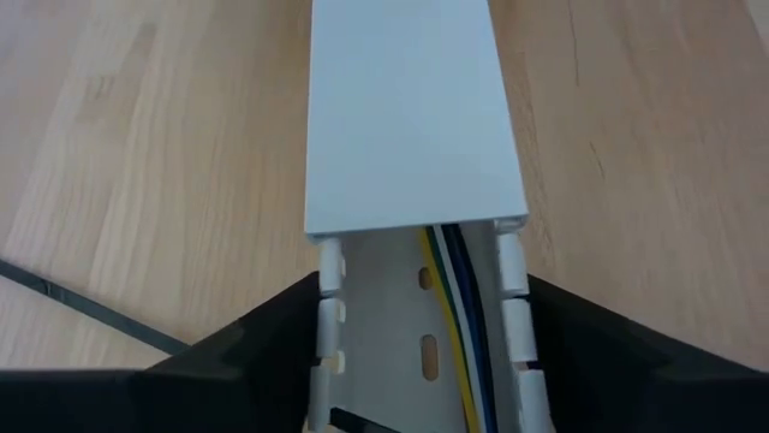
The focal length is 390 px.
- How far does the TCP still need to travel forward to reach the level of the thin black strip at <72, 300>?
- 3 centimeters
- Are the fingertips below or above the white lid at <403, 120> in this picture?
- below
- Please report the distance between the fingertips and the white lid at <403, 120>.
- 5 centimeters
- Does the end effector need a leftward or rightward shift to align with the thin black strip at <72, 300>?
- left
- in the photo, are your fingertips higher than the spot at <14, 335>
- yes
